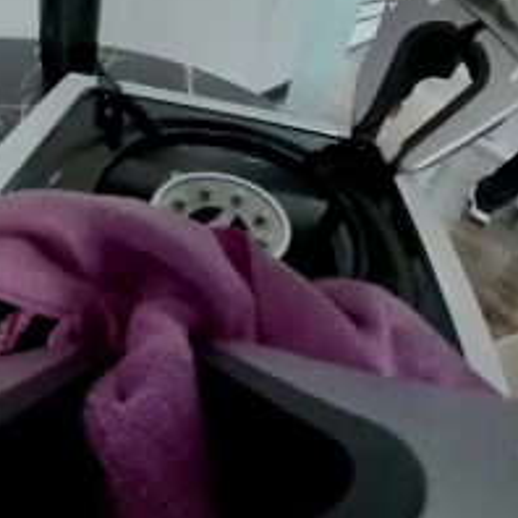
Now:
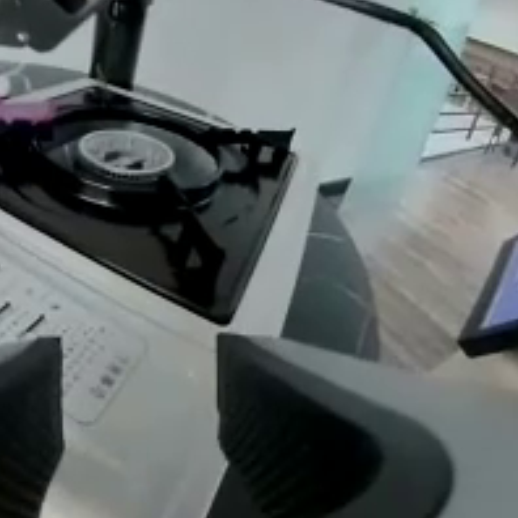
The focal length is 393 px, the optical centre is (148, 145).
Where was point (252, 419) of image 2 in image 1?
on the gripper
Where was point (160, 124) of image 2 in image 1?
[225, 141]
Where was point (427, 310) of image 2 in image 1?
hidden
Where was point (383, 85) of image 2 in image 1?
out of view
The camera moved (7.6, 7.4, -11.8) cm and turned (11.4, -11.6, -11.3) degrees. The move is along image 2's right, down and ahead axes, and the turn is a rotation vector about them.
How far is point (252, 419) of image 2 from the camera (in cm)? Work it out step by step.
In image 1: it moves with the camera, so can't triangulate
Estimated depth ≈ 8.7 cm
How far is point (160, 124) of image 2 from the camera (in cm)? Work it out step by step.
In image 1: (225, 141)
Lens distortion: small
Without the rotation = (225, 141) rotated by (-11.4, 11.6, 11.3) degrees = (306, 247)
Disparity in x = 306 - 160 = 146 px
Pixels from centre = 306 - 148 = 158 px
Depth = (focal length · move right - pixels from centre · move ahead) / disparity = (393 · 7.6 - 158 · (-11.8)) / 146 = (2986.8 - (-1864.4)) / 146 = 4851.2 / 146 = 33.2 cm
